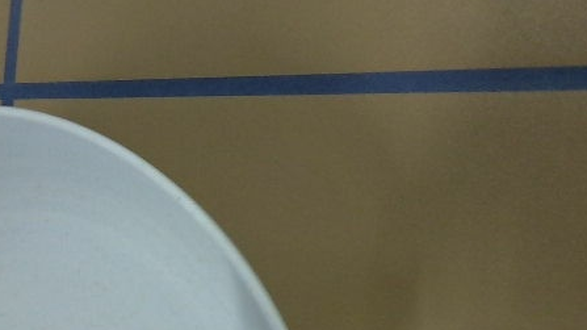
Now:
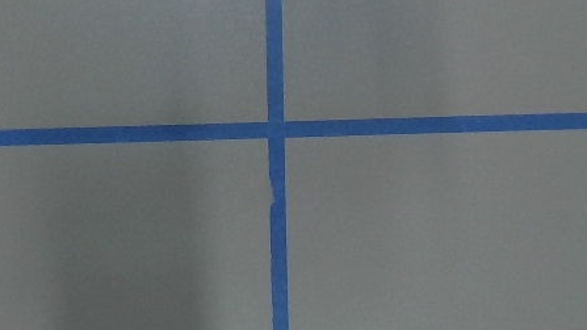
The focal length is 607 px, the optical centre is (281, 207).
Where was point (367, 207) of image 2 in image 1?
out of view
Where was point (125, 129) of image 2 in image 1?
[557, 72]
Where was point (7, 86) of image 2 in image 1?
[391, 15]
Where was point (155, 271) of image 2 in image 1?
out of view
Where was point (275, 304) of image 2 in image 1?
out of view
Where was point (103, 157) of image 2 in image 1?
[519, 112]
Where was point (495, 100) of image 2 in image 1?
out of view
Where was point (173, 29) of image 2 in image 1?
out of view
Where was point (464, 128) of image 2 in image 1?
out of view
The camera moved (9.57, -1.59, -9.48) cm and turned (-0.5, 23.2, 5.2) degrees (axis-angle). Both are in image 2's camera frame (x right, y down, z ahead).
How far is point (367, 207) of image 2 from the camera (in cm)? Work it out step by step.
Match in image 1: out of view, so can't triangulate
Depth ≈ 36.8 cm
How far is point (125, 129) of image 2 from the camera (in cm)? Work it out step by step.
Match in image 1: (557, 72)
Lens distortion: small
Corrected for the turn = (557, 72) rotated by (0.5, -23.2, -5.2) degrees = (283, 67)
Disparity in x = 283 − 125 = 158 px
Pixels from centre = 283 − 281 = 2 px
Depth = (focal length × move right − pixels from centre × move ahead) ÷ disparity = (607 × 9.57 − 2 × (-9.48)) ÷ 158 = (5808.99 − (-18.96)) ÷ 158 = 5827.95 ÷ 158 = 36.9 cm
